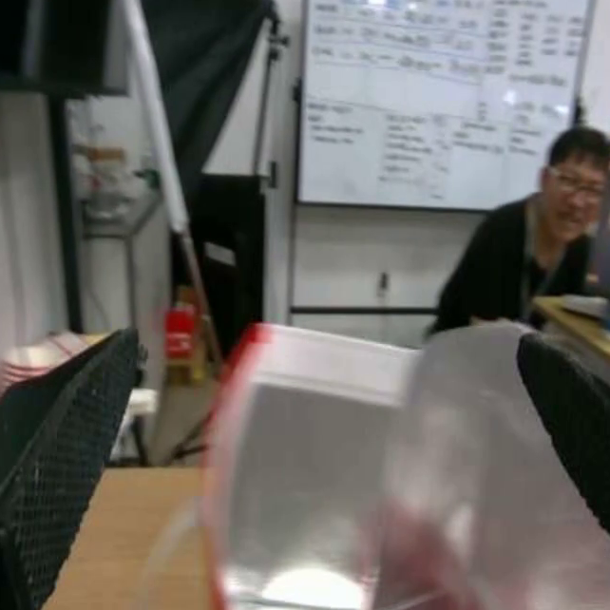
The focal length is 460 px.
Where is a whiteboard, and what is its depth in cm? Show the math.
Position in the image: (442, 82)
Edge pixels: (304, 85), (575, 96)
Apparent size = sqrt((575 - 304)^2 + (96 - 85)^2) = 271 px
Actual size ≈ 143.8 cm
Depth = focal length * actual size / apparent size = 460 * 143.8 / 271 = 244.1 cm
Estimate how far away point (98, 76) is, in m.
1.152
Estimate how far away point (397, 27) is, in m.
2.248
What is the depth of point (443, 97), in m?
2.348
